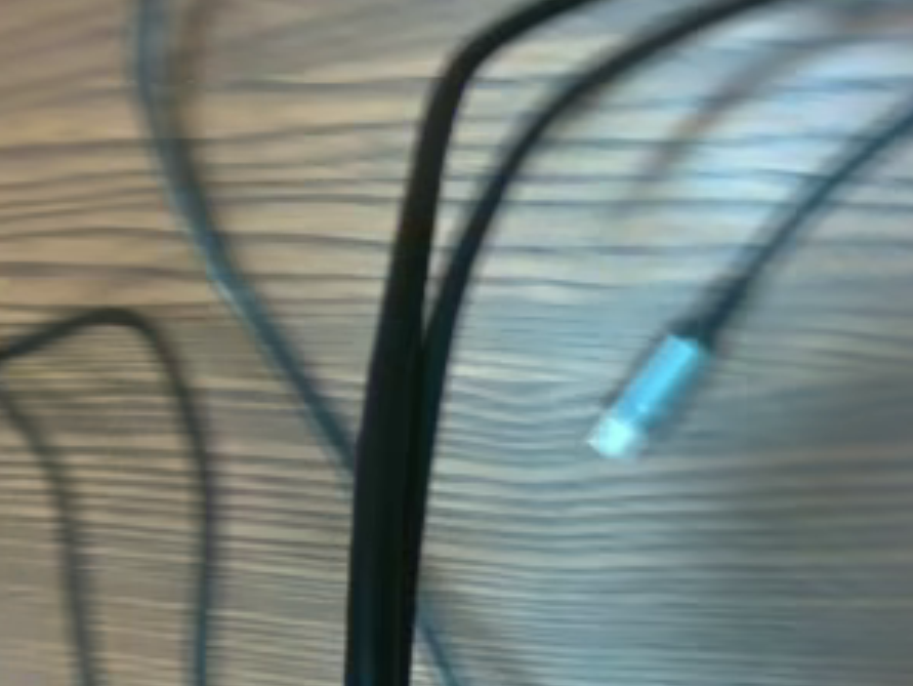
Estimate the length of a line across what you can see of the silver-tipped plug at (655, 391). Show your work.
Actual size ≈ 3.3 cm
Edge pixels: (606, 456), (697, 339)
Size in pixels = sqrt((697 - 606)^2 + (456 - 339)^2) = 148 px
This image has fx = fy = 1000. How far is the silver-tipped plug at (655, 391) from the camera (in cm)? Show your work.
Depth = focal length * actual size / size in pixels = 1000 * 3.3 / 148 = 22.3 cm
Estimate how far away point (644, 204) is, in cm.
20.9
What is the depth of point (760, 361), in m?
0.206
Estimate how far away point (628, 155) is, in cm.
20.9
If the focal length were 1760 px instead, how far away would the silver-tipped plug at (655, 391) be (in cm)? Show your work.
Depth = focal length * actual size / size in pixels = 1760 * 3.3 / 148 = 39.2 cm
